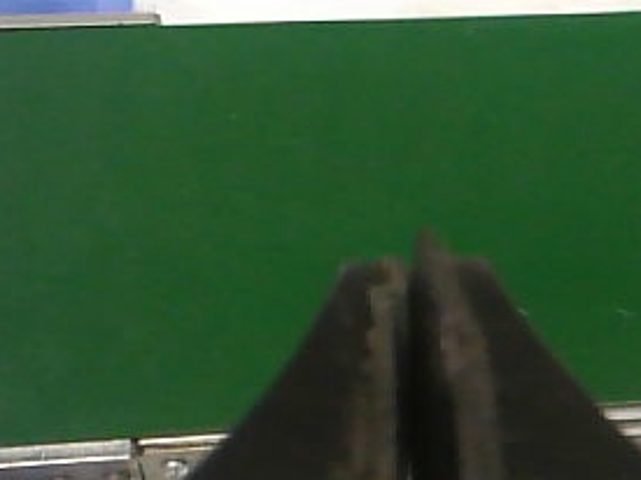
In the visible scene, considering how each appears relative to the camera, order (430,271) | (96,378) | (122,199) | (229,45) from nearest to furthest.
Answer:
(430,271) < (96,378) < (122,199) < (229,45)

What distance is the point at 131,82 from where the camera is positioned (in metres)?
0.39

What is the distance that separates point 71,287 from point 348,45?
12.5 cm

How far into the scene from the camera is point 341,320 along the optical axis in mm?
107

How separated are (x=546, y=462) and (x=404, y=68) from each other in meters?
0.32

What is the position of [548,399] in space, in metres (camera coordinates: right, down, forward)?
(0.018, 0.012, 0.089)

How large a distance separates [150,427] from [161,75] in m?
0.12

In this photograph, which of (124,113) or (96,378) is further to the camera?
(124,113)

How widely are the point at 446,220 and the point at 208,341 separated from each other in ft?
0.27

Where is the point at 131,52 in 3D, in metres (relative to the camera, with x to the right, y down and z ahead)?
(-0.065, -0.064, 0.394)

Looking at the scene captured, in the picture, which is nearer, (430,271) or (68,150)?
(430,271)

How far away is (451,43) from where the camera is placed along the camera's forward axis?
1.307ft

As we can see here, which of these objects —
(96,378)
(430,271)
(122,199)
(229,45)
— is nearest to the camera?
(430,271)

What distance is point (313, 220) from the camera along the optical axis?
36.0 cm

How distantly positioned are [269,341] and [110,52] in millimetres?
122

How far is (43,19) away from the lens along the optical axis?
1.316 feet

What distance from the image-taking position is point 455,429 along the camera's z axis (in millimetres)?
89

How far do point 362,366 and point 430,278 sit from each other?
2.0 centimetres

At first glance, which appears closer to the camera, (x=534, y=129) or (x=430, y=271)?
(x=430, y=271)

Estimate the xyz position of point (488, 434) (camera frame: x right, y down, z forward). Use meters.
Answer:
(0.012, 0.014, 0.084)

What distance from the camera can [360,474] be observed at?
0.262 ft

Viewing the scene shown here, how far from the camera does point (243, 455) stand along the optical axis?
0.274 ft

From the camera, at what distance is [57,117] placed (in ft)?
1.25
